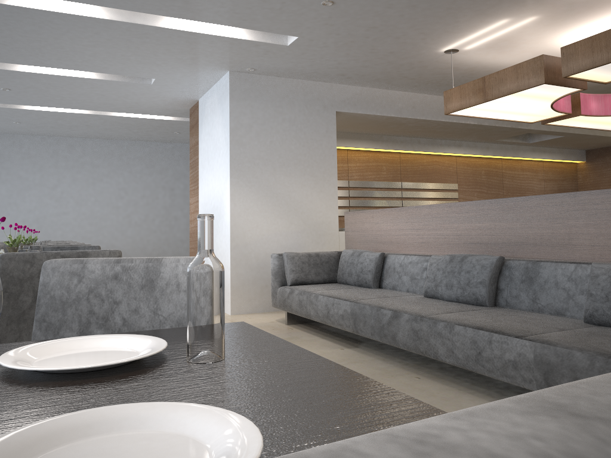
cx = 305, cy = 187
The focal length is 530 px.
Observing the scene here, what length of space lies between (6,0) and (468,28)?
11.8ft

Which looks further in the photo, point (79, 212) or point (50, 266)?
point (79, 212)

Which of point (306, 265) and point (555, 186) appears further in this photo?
point (555, 186)

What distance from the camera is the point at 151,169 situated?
9.51 metres

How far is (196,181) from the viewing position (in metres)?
6.72

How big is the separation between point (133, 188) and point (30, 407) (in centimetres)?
923

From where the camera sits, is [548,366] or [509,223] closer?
[548,366]

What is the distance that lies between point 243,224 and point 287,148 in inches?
37.5

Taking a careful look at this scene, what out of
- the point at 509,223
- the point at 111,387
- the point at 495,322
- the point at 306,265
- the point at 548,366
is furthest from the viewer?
the point at 306,265

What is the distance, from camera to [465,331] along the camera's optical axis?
2569 millimetres

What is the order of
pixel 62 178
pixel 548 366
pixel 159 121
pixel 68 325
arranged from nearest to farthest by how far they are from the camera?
pixel 68 325 < pixel 548 366 < pixel 159 121 < pixel 62 178

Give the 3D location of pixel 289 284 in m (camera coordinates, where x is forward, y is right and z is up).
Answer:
(4.64, -0.14, -0.85)

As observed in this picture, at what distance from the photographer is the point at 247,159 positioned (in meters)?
5.49

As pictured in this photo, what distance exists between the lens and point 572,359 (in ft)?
6.66

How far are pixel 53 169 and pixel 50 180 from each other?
207mm

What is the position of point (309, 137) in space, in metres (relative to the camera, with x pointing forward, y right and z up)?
(5.82, 0.04, 0.55)

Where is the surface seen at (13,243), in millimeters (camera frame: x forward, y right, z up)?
(3634, -2012, -387)

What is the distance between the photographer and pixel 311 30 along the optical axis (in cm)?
442

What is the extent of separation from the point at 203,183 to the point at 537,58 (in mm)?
3920

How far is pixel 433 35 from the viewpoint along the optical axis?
4.60m

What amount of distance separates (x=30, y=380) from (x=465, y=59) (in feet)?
17.2

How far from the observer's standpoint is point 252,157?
5510 mm

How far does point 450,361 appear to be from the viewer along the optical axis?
2663 millimetres
